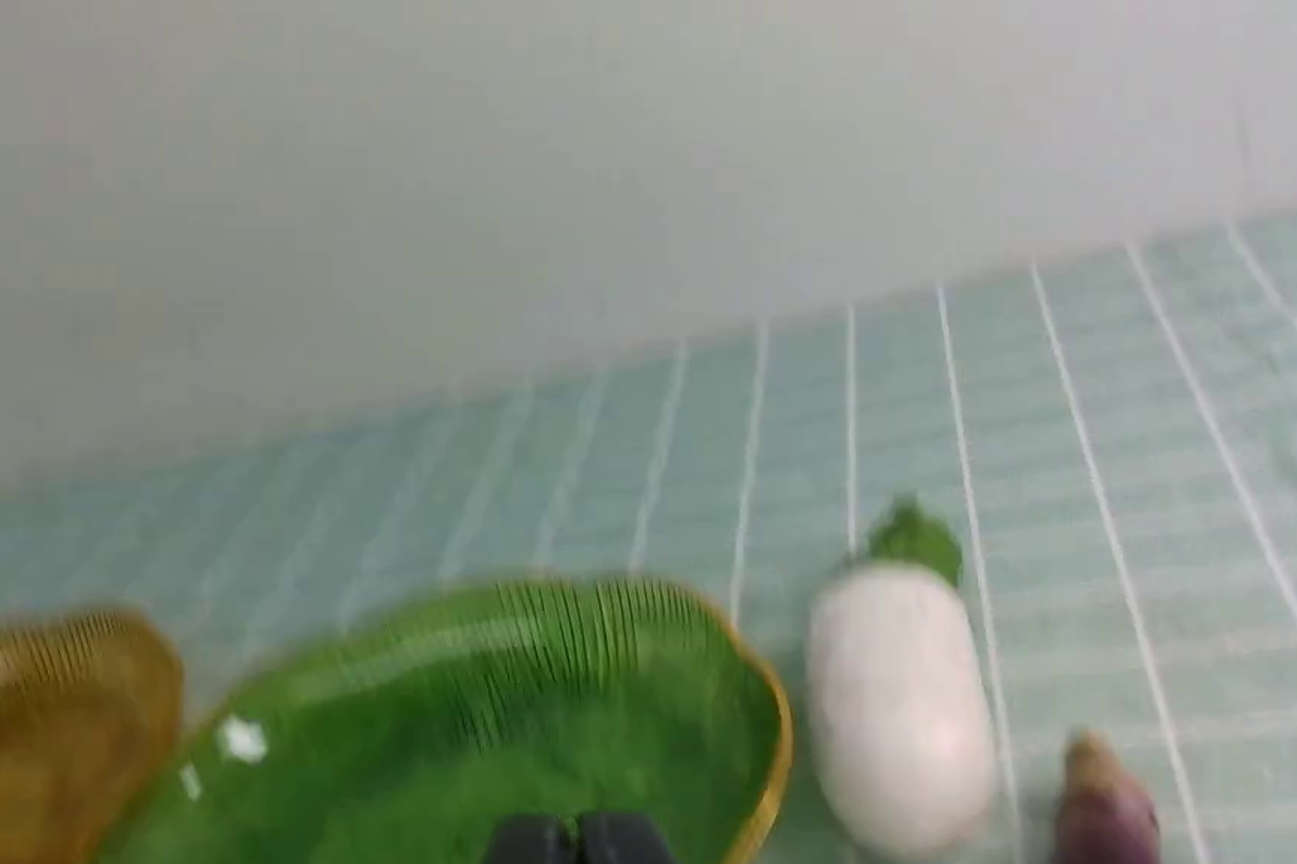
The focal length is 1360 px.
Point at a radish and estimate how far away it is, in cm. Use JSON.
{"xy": [897, 713], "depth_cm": 41.1}
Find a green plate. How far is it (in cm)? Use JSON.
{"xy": [321, 840], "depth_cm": 52.3}
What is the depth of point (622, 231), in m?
0.770
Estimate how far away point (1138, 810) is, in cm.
39.5
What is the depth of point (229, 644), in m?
0.704
